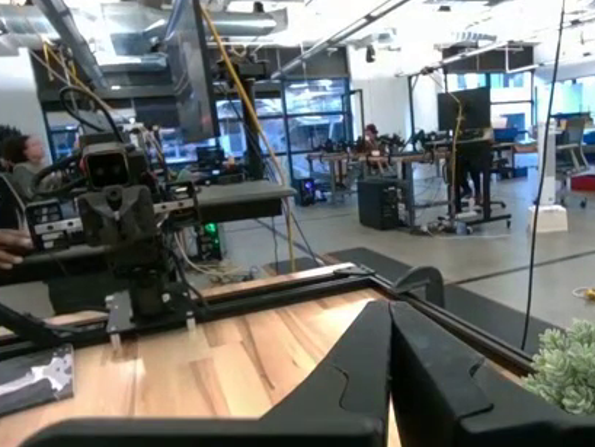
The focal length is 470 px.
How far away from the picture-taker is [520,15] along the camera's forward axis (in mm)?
5204

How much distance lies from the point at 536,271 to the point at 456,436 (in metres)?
3.727

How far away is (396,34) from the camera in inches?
214.81

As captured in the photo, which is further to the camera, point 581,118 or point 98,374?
point 581,118

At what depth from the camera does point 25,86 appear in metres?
5.389

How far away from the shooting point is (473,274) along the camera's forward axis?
3.394 m

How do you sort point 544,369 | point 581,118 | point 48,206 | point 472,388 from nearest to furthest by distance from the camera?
point 472,388 < point 544,369 < point 48,206 < point 581,118

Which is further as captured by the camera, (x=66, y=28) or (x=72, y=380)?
(x=66, y=28)

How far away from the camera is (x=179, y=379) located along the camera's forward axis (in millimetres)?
579

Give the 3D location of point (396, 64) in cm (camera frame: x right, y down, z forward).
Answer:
(119.0, -188.1, 557.4)

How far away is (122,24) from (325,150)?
2503 millimetres

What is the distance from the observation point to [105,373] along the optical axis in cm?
61.7

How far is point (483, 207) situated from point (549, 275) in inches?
62.80

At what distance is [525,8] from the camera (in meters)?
5.144

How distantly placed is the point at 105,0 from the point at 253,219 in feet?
15.803

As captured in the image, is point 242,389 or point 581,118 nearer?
point 242,389

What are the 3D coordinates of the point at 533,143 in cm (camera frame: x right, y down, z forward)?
(271.4, -92.0, 519.5)

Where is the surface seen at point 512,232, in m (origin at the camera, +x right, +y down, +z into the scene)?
(2.158, 0.088, 4.522)

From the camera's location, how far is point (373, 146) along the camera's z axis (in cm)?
550.4

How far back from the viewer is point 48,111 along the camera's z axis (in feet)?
17.869

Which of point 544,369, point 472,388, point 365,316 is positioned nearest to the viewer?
point 472,388

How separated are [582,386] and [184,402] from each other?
406 millimetres

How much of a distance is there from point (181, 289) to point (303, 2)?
4.887 metres
